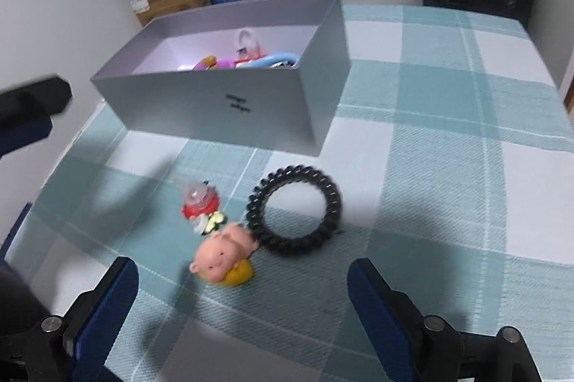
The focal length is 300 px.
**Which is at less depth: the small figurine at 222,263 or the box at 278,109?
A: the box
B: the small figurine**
B

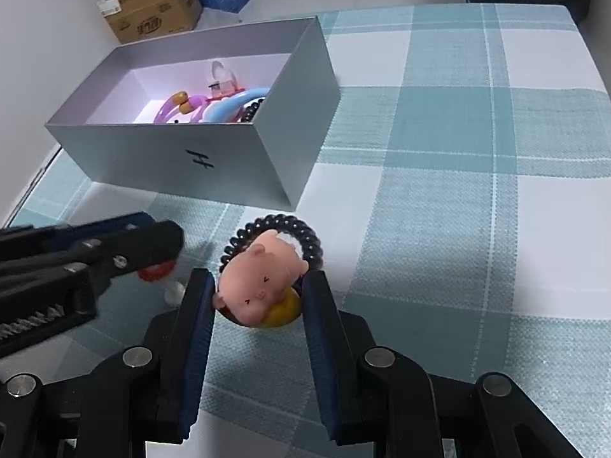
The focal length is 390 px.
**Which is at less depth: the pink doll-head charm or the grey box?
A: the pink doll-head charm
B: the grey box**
A

